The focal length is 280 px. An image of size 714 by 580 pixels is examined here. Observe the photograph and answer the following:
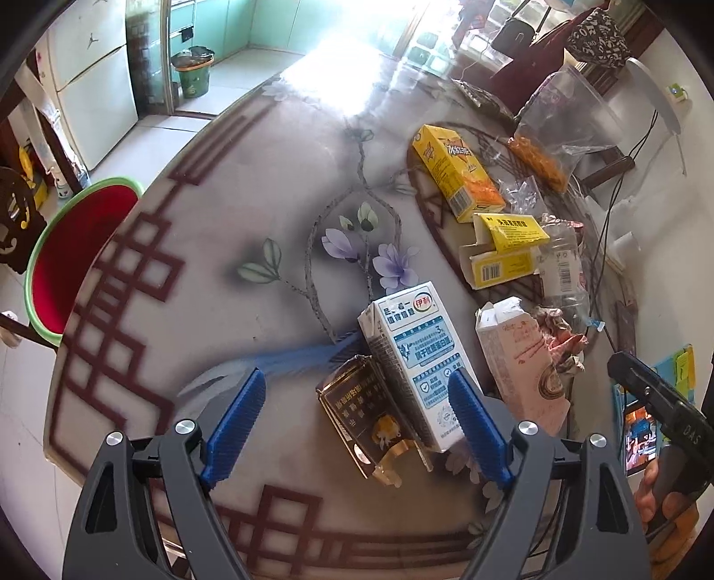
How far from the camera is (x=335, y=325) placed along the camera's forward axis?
0.20m

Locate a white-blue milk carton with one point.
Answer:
(415, 362)

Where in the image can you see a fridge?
[94, 80]

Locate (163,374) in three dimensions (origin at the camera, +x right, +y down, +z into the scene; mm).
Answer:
(-135, 52, 150)

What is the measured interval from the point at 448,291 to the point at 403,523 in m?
0.21

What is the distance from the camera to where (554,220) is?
31.4 centimetres

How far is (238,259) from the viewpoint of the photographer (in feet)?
0.64

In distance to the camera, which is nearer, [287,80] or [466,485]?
[466,485]

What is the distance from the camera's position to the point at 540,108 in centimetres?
35.6

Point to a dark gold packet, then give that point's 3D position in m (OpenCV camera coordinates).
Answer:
(362, 415), at (0.003, 0.075, 0.168)

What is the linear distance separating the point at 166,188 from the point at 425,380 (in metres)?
0.27

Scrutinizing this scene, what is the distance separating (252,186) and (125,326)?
0.535 ft

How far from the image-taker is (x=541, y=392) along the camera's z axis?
188 millimetres

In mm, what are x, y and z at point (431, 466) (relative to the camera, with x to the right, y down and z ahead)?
(59, 132, 183)

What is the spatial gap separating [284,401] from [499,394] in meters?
0.19

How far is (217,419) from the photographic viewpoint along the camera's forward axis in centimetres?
7.7

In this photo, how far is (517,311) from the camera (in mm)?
185

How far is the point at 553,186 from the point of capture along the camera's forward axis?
42.9 centimetres

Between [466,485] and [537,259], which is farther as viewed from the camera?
[537,259]

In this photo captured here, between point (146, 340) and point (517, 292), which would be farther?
point (517, 292)
